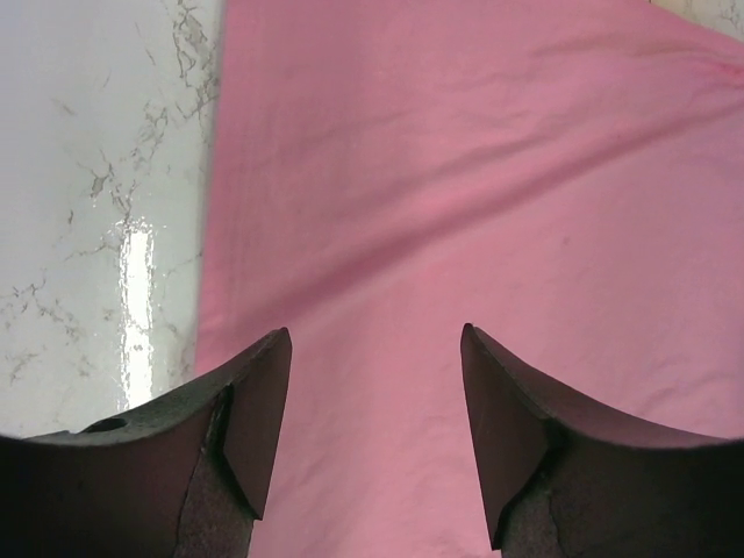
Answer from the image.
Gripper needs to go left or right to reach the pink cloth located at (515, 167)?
right
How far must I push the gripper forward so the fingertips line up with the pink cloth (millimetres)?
188 millimetres
